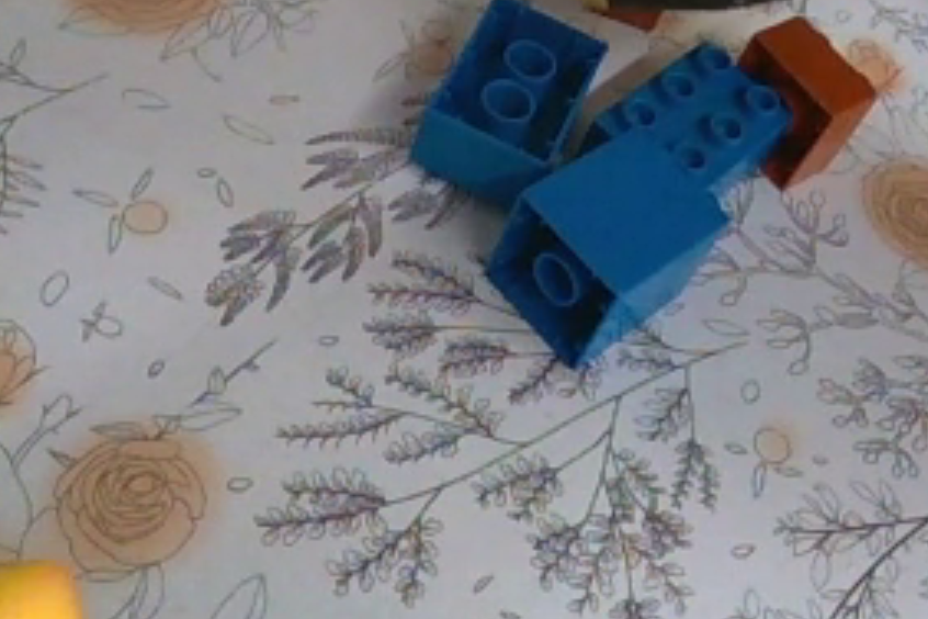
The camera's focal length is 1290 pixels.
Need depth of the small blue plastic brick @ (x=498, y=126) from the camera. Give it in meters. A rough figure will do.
It's roughly 0.30 meters from the lens.
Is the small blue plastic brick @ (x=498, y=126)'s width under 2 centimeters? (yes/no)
no
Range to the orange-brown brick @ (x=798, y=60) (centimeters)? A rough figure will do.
I'd estimate 33 centimeters.
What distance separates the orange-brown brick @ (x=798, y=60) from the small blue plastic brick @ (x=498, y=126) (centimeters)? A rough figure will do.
8 centimeters or so.
